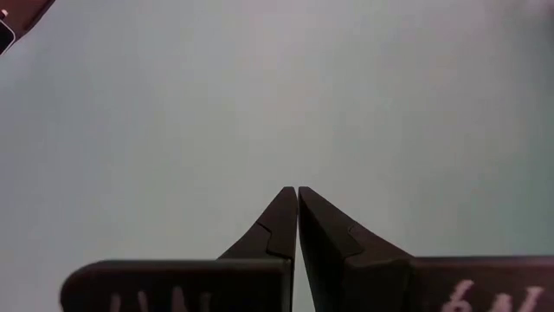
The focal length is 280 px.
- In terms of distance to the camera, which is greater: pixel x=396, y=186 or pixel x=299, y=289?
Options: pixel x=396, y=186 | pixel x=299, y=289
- pixel x=396, y=186
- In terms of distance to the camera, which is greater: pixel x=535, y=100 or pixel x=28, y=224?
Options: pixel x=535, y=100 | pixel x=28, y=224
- pixel x=535, y=100
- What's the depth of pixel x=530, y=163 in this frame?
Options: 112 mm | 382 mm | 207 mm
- 207 mm
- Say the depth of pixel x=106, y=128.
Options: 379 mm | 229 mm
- 229 mm
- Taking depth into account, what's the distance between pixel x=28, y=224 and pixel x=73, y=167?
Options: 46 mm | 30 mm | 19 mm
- 46 mm
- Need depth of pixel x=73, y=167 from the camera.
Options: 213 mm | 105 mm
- 213 mm
